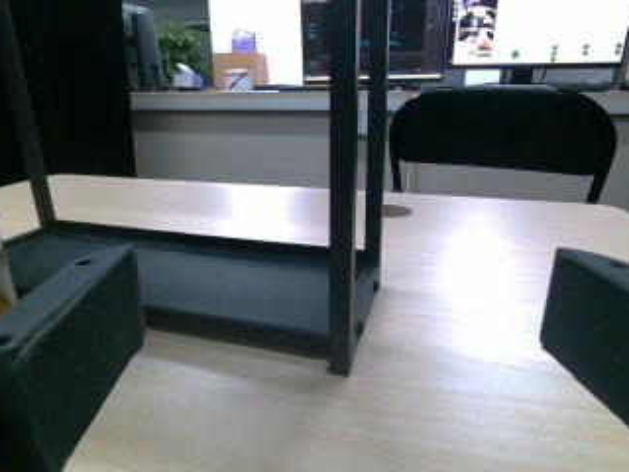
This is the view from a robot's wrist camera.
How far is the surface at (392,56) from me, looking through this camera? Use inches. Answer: 74.0
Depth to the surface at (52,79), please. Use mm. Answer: 1462
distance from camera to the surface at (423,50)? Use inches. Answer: 72.4
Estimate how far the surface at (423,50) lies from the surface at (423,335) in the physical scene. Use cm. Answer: 183.1
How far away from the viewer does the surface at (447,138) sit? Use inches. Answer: 39.7
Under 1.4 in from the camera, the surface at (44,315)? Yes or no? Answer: no
